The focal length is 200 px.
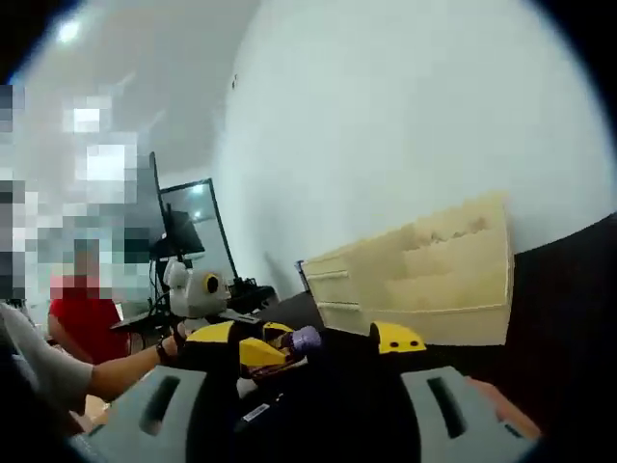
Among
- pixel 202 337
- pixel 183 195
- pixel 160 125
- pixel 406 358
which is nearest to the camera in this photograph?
pixel 406 358

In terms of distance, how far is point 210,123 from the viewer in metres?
1.697

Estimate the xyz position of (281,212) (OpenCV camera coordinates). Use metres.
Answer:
(-0.131, -0.096, 1.048)

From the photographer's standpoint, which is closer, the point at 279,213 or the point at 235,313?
the point at 235,313

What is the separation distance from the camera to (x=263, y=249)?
1.424 meters

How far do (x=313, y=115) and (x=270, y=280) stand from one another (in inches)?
46.21

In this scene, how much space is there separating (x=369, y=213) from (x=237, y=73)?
1460 millimetres

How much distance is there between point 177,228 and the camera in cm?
115.4

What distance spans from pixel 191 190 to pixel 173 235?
1.691m

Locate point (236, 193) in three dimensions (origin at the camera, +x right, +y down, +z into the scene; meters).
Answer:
(-0.601, -0.322, 1.644)

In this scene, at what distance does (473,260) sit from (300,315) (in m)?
0.454

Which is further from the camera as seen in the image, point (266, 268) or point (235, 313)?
point (266, 268)

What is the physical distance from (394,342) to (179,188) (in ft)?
9.838

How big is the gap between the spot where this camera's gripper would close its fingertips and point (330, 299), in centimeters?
24.2

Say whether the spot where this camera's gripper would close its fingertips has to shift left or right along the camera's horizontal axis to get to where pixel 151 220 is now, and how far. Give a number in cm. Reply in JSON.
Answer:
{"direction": "left", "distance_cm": 60.3}

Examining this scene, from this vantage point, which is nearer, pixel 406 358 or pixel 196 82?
pixel 406 358

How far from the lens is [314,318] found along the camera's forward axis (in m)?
0.476

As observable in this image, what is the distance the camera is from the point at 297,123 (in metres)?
0.752

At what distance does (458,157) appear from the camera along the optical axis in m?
0.322

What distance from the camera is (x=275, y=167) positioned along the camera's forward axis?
99.2cm

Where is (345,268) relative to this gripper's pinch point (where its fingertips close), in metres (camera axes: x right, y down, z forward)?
(0.046, 0.000, 0.169)

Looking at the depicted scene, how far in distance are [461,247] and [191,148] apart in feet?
8.025

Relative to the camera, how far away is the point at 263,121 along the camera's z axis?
982 mm

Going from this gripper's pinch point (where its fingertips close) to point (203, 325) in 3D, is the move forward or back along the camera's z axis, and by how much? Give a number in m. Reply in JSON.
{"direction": "forward", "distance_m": 0.074}

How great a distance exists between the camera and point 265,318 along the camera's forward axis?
0.617 metres

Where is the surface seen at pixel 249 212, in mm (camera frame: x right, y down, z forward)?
(-440, -140, 1499)

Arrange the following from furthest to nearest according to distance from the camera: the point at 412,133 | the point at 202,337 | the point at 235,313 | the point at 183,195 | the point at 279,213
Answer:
the point at 183,195 → the point at 279,213 → the point at 412,133 → the point at 235,313 → the point at 202,337
